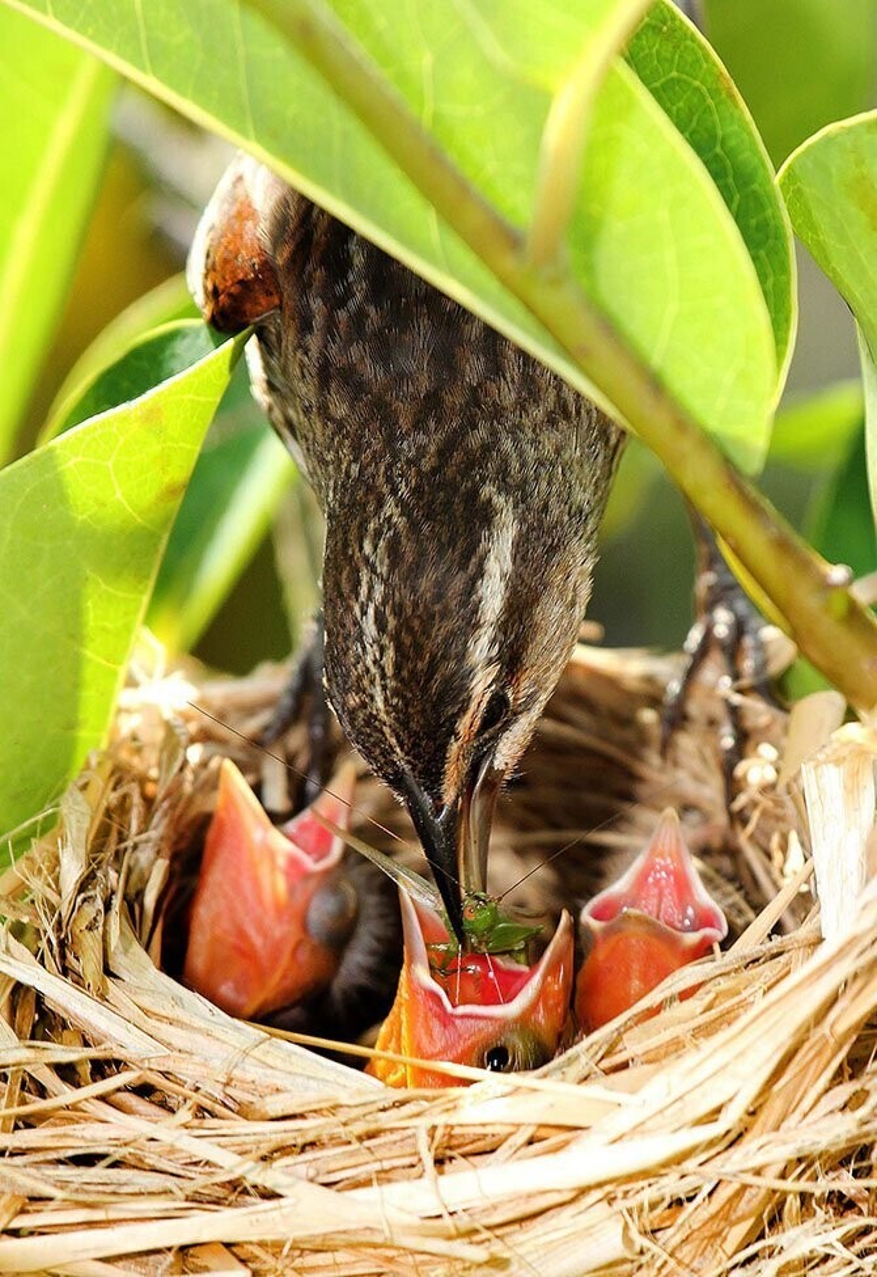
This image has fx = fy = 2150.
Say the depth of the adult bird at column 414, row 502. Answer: ~0.245 m
